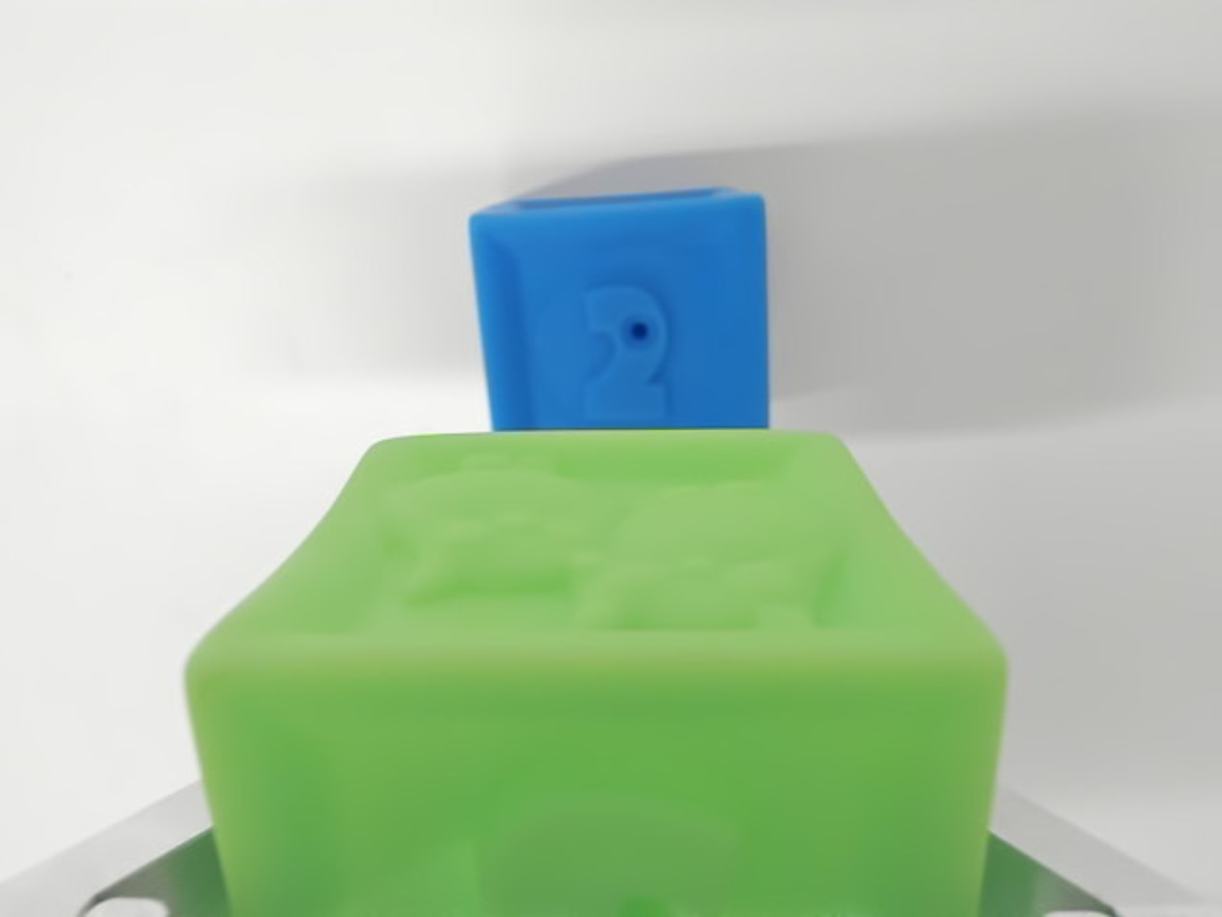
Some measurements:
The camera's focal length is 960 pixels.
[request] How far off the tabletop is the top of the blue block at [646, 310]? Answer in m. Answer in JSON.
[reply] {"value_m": 0.053}
